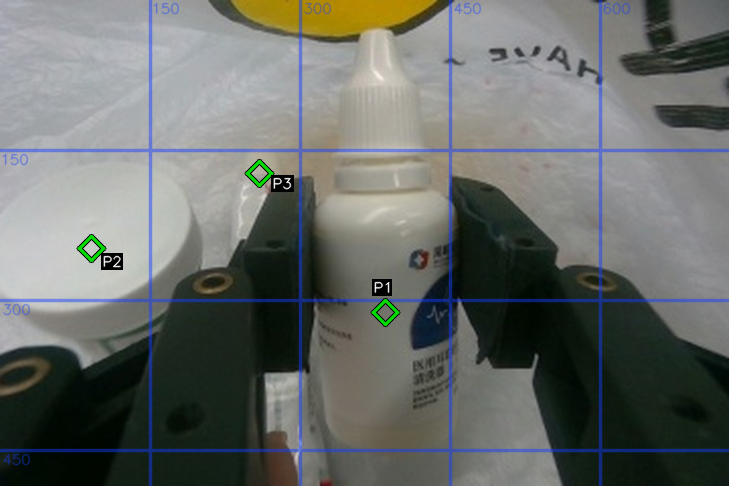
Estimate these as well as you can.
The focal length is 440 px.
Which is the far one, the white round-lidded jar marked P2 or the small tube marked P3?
small tube

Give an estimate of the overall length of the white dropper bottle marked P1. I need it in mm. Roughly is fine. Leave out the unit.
99

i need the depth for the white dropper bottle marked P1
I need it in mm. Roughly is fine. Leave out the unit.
94

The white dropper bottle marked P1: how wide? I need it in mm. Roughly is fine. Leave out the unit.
31

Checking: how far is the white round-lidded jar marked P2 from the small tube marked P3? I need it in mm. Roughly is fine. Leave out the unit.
74

